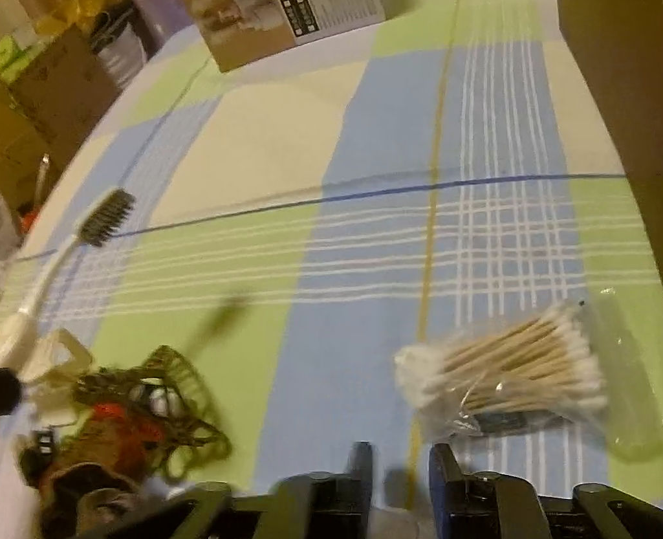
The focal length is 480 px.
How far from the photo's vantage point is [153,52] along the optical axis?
1.488m

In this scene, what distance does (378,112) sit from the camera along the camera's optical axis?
328mm

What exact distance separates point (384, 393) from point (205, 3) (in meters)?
0.412

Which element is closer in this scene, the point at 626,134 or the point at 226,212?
the point at 626,134

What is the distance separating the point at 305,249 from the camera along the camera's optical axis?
0.871ft

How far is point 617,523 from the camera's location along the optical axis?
0.211ft

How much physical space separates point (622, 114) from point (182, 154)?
33.0 cm

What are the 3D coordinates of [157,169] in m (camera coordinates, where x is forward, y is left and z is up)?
(0.396, 0.151, 0.089)

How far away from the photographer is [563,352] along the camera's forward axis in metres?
0.165

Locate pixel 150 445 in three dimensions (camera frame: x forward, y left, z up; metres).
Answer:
(0.211, 0.089, -0.081)

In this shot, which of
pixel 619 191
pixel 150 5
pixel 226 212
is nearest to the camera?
pixel 619 191

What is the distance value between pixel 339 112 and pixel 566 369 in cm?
25.1

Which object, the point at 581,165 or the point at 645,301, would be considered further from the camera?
the point at 581,165

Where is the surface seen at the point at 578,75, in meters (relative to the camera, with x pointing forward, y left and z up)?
(0.288, -0.165, 0.142)

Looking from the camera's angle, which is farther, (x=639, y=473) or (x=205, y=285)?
(x=205, y=285)

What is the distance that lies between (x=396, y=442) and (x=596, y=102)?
0.242 m

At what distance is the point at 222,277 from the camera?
0.278 metres

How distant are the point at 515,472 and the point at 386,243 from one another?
0.132 metres

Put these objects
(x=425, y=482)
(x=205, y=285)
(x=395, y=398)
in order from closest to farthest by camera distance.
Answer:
(x=425, y=482)
(x=395, y=398)
(x=205, y=285)

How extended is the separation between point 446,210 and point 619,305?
0.102 meters

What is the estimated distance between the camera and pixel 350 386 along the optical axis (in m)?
0.203

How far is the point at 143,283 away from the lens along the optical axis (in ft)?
1.001

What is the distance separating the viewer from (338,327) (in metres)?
0.225
